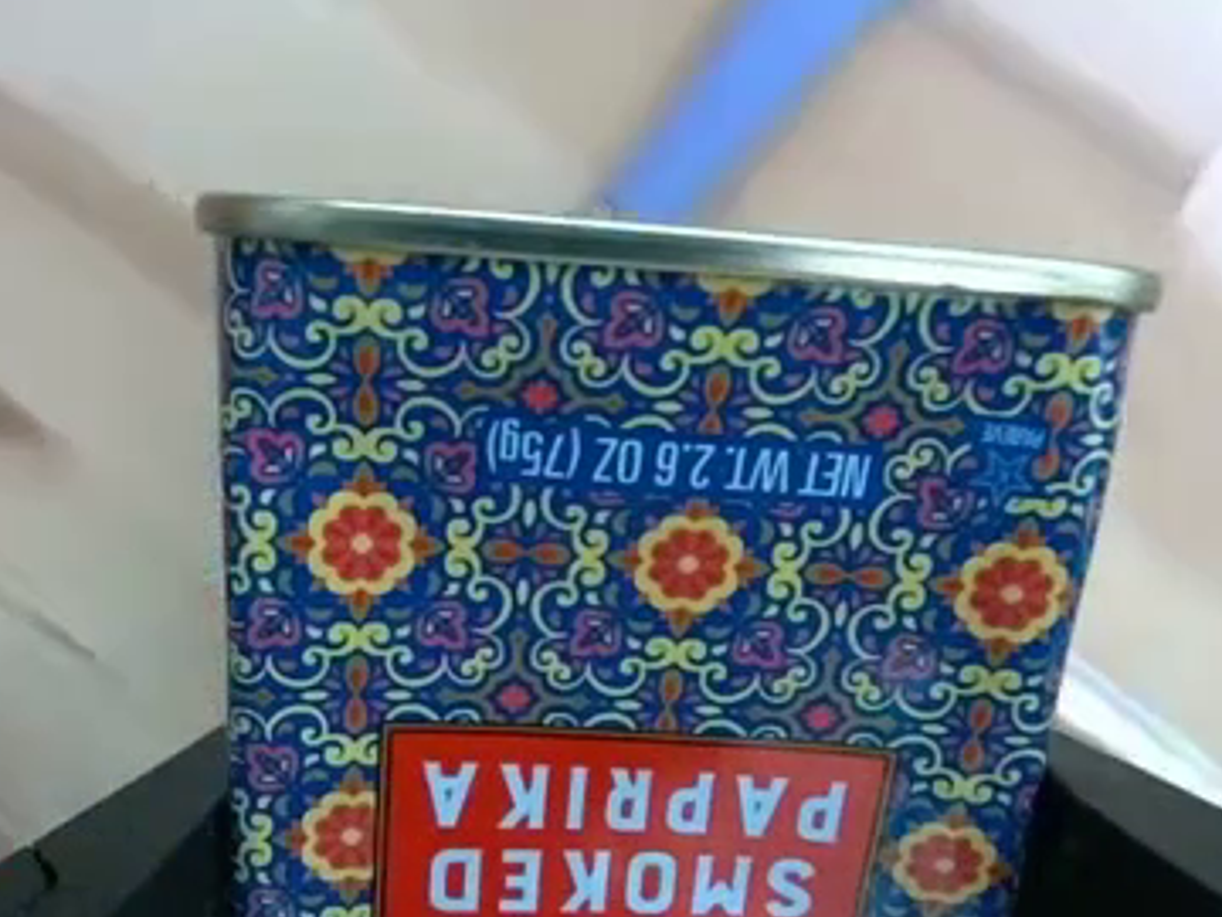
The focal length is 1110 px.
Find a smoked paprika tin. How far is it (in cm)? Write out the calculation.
Location: (683, 701)
Opposite edges: (229, 691), (1057, 691)
Span in pixels = 1057 − 229 = 828 px
Physical span ≈ 6.0 cm
Depth = focal length × physical span / span in pixels = 1110 × 6.0 / 828 = 8.0 cm
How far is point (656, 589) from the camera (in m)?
0.077
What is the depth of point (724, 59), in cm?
18.4
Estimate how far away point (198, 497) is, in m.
0.196
